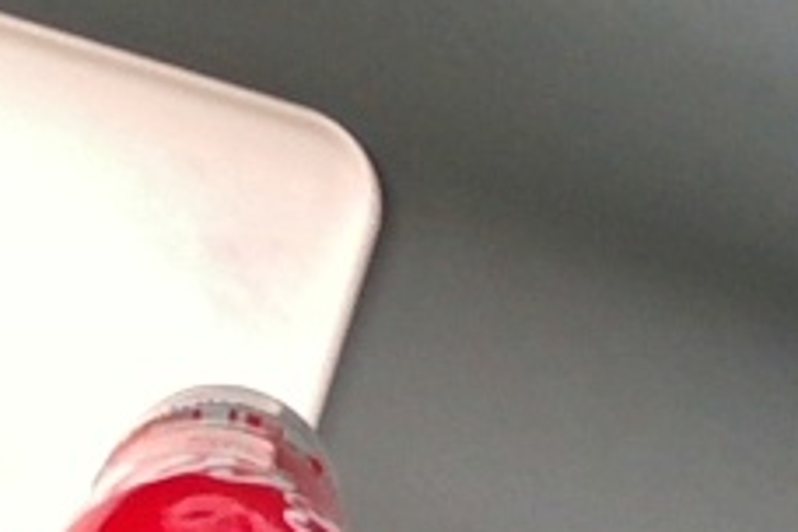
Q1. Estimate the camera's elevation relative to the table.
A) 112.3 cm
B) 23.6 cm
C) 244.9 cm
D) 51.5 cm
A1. D) 51.5 cm

